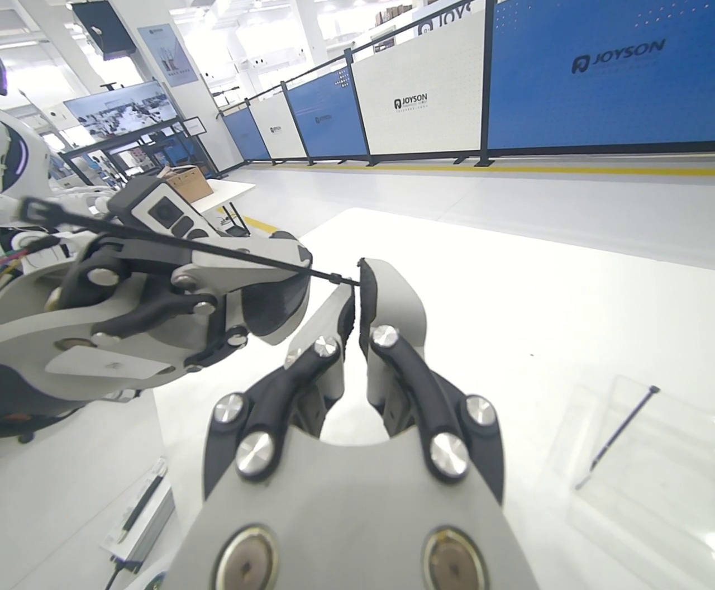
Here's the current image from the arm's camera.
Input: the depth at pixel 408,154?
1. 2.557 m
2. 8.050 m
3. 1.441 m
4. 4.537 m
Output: 1
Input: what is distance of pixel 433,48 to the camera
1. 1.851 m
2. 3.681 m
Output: 1
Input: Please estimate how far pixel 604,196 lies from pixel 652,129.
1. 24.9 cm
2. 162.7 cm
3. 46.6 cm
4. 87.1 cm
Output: 3
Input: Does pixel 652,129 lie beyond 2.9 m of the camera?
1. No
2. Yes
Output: 1
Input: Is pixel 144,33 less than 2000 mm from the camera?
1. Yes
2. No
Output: 2
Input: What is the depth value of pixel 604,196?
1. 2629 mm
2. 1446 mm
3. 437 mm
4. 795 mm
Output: 2
